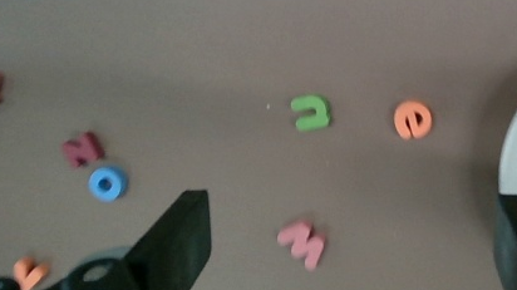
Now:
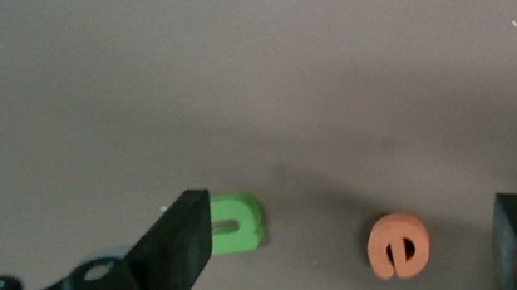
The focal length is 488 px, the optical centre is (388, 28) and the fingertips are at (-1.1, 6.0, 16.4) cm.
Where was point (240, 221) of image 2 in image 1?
[316, 108]
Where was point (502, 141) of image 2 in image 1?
[473, 49]
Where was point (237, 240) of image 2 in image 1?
[316, 120]
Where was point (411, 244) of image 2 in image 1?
[420, 115]
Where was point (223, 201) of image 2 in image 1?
[306, 97]
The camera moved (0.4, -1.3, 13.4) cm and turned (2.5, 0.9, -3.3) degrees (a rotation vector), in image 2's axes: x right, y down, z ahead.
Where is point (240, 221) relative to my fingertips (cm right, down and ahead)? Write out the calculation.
Same point in image 1: (316, 108)
Lens distortion: small
Corrected for the turn = (316, 108) rotated by (-2.5, -0.9, 3.3) degrees = (302, 126)
Shift in y = 126 - 221 = -95 px
Pixels from centre = 126 - 28 = 98 px
Depth = (focal length * move down - pixels from centre * move ahead) / shift = (488 * (-1.3) - 98 * 13.4) / (-95) = (-634.4 - 1313.2) / (-95) = -1947.6 / (-95) = 20.5 cm
Right of the camera ≈ -6.3 cm
Down from the camera ≈ 8.2 cm
Offset = (right, down, depth) - fingertips = (-6.3, 8.2, 20.5) - (-1.1, 6.0, 16.4) = (-5.2, 2.2, 4.1) cm
Between the fingers? no
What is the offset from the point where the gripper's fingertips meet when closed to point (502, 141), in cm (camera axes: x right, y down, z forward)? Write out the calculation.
Same point in image 1: (473, 49)
Lens distortion: small
Corrected for the turn = (473, 49) rotated by (-2.5, -0.9, 3.3) degrees = (463, 75)
Shift in y = 75 - 141 = -66 px
Pixels from centre = 75 - 28 = 47 px
Depth = (focal length * move down - pixels from centre * move ahead) / shift = (488 * (-1.3) - 47 * 13.4) / (-66) = (-634.4 - 629.8) / (-66) = -1264.2 / (-66) = 19.2 cm
Right of the camera = (x - centre x) * depth / focal length = (502 - 388) * 19.2 / 488 = 4.5 cm
Down from the camera = (y - centre y) * depth / focal length = (141 - 28) * 19.2 / 488 = 4.4 cm
Offset = (right, down, depth) - fingertips = (4.5, 4.4, 19.2) - (-1.1, 6.0, 16.4) = (5.6, -1.6, 2.8) cm
Between the fingers? no
